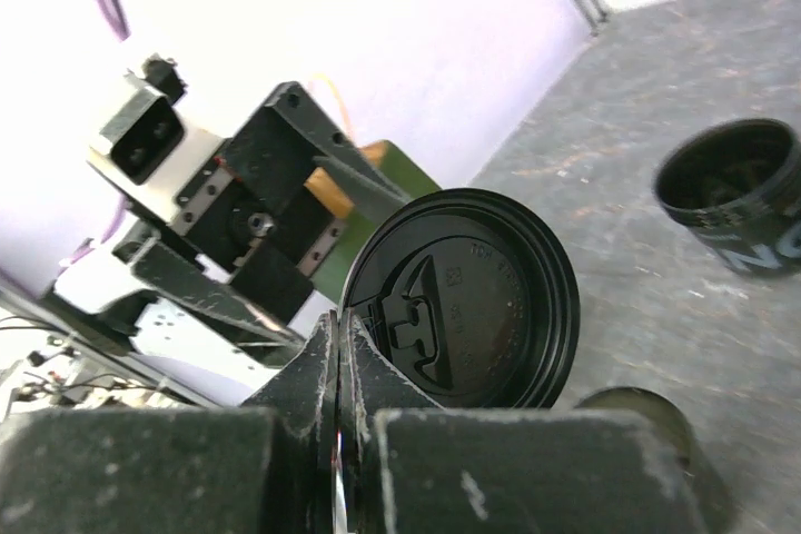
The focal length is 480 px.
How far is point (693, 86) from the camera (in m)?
0.569
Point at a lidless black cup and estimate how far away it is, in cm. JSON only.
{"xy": [739, 225], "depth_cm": 33.6}
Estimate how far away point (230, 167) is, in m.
0.265
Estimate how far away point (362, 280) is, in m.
0.155
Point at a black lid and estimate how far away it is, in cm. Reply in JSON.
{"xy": [461, 294], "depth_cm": 17.1}
